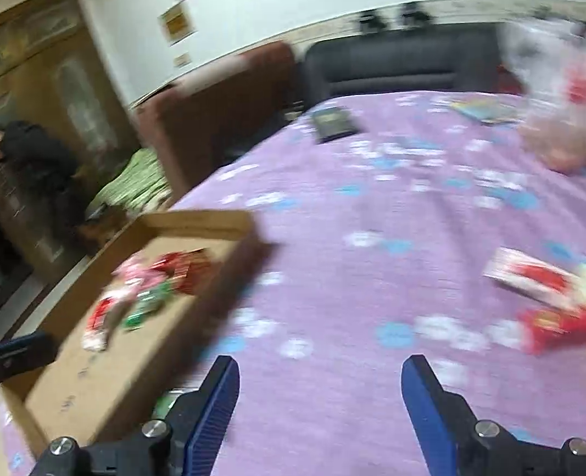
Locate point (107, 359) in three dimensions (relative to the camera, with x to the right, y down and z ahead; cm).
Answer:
(-18.0, 11.0, 27.3)

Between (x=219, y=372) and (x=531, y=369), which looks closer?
(x=219, y=372)

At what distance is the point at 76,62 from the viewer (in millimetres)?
2397

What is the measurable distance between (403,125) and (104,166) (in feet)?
10.394

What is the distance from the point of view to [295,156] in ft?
1.695

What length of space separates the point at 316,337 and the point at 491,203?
0.671ft

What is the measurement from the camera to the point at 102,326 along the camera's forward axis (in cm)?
29.4

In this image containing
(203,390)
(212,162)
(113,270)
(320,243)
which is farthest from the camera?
(212,162)

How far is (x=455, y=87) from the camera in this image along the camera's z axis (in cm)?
119.0

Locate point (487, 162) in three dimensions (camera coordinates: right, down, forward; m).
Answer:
(0.219, -0.093, 0.334)

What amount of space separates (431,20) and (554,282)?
1.608m

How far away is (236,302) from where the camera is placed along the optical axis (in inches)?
11.41

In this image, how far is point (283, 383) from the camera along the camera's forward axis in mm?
209

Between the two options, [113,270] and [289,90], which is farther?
[289,90]

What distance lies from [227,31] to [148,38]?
922 millimetres

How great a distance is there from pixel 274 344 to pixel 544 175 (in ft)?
1.047

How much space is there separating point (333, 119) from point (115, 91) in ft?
10.343

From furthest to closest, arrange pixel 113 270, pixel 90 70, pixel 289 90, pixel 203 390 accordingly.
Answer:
1. pixel 90 70
2. pixel 289 90
3. pixel 113 270
4. pixel 203 390

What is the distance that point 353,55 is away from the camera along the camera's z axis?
1.410 metres

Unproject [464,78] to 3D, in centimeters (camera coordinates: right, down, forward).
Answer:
(68.0, -67.7, 114.2)

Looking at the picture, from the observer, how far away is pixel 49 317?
31.5 centimetres

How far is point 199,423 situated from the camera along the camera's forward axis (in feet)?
0.252

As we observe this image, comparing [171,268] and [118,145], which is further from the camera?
[118,145]
